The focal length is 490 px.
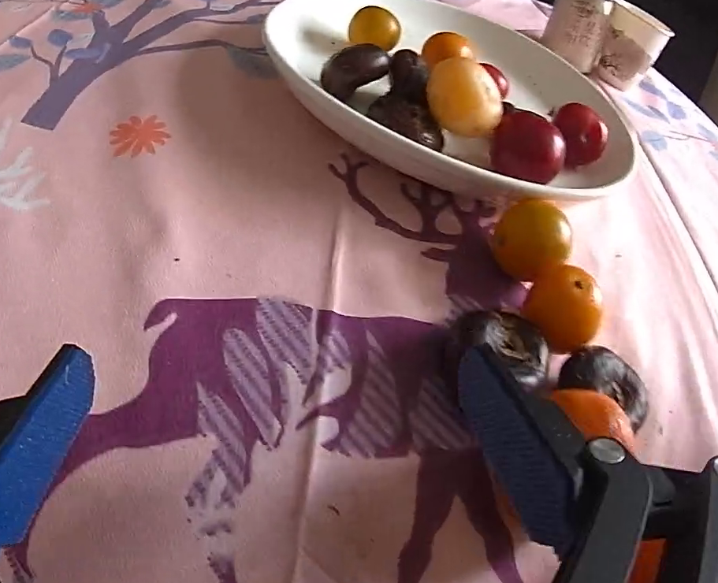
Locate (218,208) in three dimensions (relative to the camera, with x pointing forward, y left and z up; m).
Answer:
(0.199, 0.060, 0.035)

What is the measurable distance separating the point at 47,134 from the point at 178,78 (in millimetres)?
88

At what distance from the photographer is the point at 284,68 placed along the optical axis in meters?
0.217

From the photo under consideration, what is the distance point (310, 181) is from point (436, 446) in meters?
0.132

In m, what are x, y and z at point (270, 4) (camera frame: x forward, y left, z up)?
(0.362, 0.070, 0.247)

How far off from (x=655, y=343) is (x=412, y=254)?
0.453 feet

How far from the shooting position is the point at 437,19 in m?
0.356

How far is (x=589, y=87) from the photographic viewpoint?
1.066 feet

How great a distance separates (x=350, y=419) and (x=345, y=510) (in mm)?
31

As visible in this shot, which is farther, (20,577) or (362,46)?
(362,46)

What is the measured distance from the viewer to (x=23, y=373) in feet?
0.434

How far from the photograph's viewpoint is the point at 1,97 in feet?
0.677

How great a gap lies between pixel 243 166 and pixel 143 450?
0.139m

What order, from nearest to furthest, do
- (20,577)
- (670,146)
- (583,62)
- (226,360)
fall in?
1. (20,577)
2. (226,360)
3. (670,146)
4. (583,62)

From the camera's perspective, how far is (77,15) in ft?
0.935

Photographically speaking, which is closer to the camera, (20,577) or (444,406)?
(20,577)

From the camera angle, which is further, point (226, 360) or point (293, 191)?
point (293, 191)

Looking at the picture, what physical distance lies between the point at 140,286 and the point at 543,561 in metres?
0.176

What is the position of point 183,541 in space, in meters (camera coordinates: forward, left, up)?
(0.120, 0.046, -0.074)

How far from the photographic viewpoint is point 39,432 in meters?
0.078

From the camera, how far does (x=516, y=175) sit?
228 millimetres

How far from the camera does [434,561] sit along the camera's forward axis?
134 millimetres

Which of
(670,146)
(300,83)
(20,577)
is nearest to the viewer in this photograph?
(20,577)
